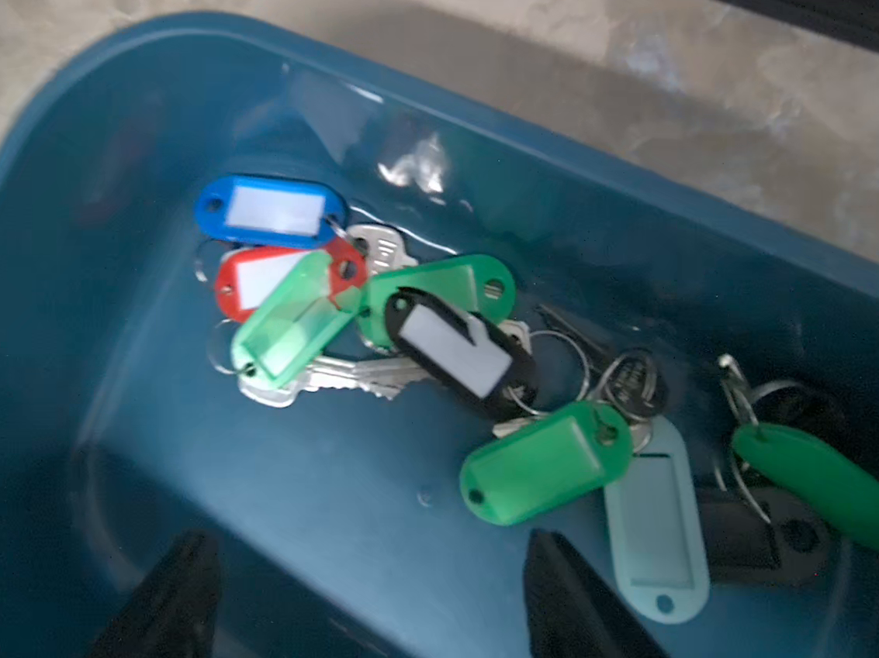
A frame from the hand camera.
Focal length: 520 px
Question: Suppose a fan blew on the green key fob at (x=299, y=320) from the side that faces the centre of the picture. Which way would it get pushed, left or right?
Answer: left

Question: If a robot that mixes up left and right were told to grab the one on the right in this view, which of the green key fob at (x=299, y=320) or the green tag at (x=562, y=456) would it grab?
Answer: the green key fob

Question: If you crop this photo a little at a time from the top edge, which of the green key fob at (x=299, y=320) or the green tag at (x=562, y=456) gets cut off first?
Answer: the green key fob

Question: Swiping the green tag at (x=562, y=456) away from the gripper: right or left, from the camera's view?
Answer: right

